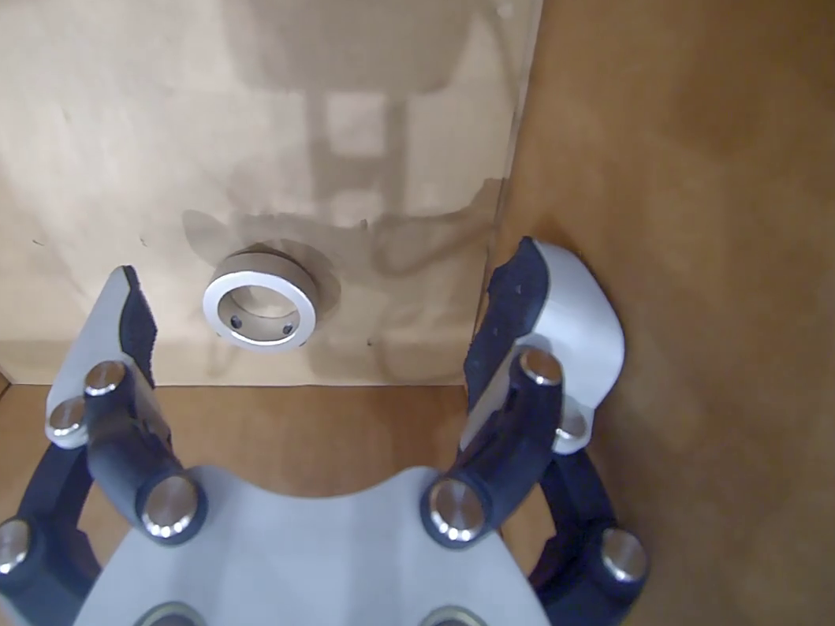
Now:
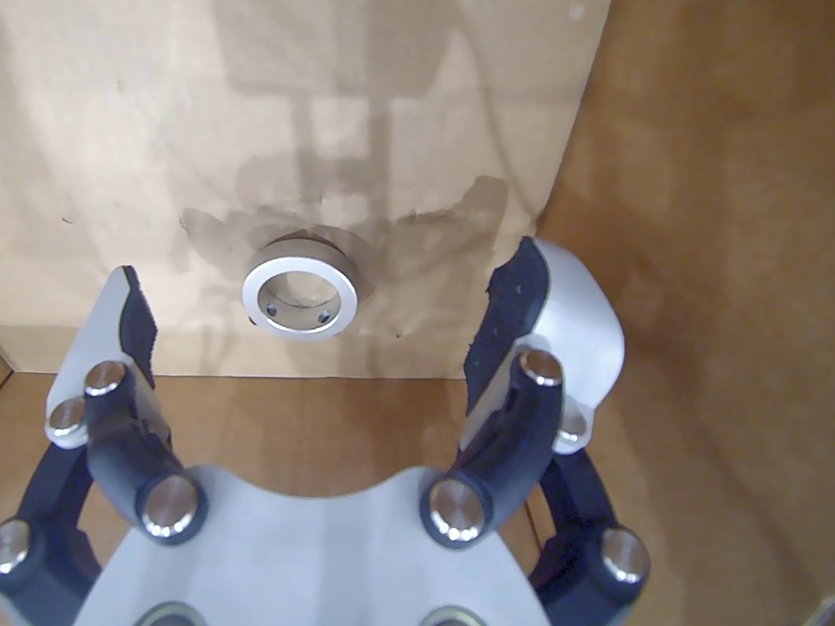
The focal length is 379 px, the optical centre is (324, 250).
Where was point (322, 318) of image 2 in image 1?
[286, 330]
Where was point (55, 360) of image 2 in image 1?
[48, 372]
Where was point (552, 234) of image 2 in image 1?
[508, 239]
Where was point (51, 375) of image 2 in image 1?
[46, 386]
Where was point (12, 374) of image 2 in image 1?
[9, 386]
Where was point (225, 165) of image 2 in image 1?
[175, 183]
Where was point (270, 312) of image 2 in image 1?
[235, 324]
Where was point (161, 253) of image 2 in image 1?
hidden
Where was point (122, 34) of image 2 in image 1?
[61, 65]
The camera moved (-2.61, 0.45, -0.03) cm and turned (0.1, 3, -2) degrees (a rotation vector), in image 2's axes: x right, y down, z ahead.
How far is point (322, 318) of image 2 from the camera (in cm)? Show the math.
Same point in image 1: (286, 330)
Lens distortion: small
Corrected for the turn = (286, 330) rotated by (-0.1, -3, 2) degrees = (263, 330)
Disparity in x = 263 - 322 = -59 px
Pixels from centre = 263 - 324 = -61 px
Depth = (focal length * move right - pixels from centre * move ahead) / disparity = (379 * (-2.61) - (-61) * (-0.03)) / (-59) = (-989.19 - 1.83) / (-59) = -991.02 / (-59) = 16.8 cm
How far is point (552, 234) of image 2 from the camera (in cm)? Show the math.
Same point in image 1: (508, 239)
Lens distortion: too large to triangulate
Depth: about 13.8 cm
